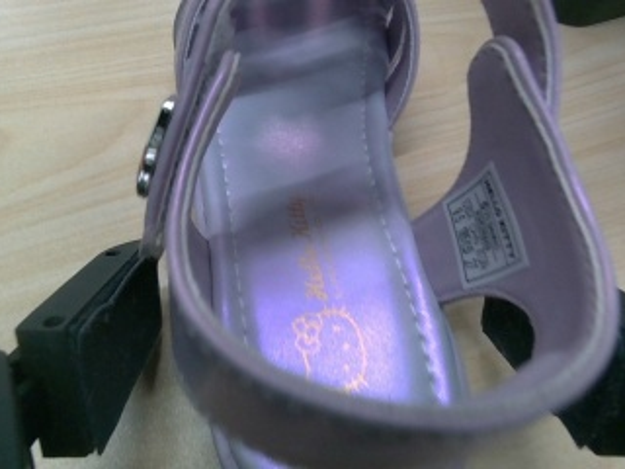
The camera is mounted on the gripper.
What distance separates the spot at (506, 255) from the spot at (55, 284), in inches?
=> Best guess: 4.1 inches.
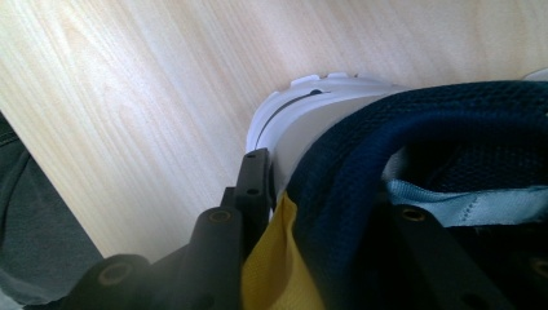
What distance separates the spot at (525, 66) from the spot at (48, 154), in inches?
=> Best guess: 10.5 inches.
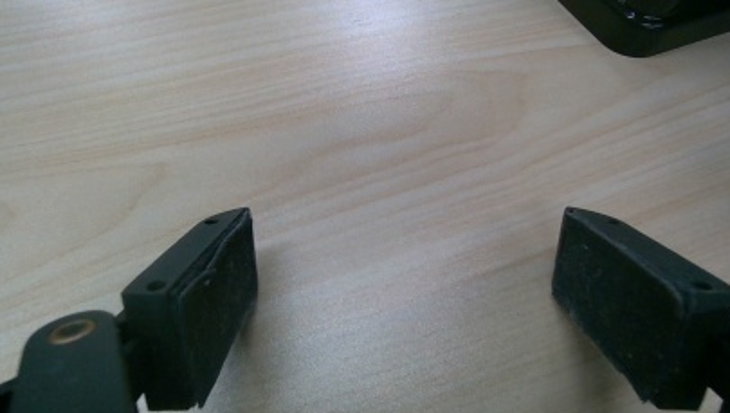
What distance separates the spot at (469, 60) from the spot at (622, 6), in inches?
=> Best guess: 2.3 inches.
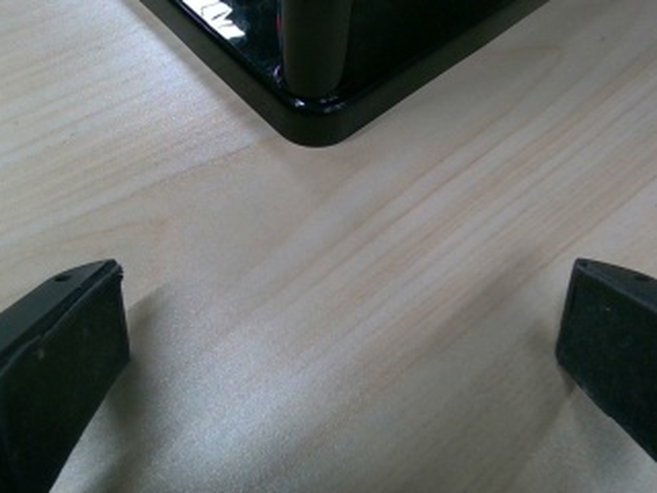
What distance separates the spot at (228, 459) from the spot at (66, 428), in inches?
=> Best guess: 1.3 inches.
